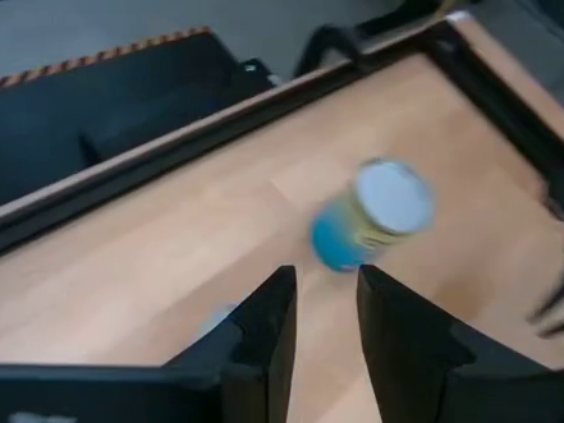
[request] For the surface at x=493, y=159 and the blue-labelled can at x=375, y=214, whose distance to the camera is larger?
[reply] the surface at x=493, y=159
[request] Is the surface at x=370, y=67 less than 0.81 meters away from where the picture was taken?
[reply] yep
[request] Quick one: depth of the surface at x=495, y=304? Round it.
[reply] roughly 43 centimeters
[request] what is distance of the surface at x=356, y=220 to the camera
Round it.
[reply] roughly 32 centimeters
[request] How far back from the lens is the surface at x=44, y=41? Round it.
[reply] roughly 137 centimeters
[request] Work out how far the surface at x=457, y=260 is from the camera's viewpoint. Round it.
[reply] roughly 44 centimeters
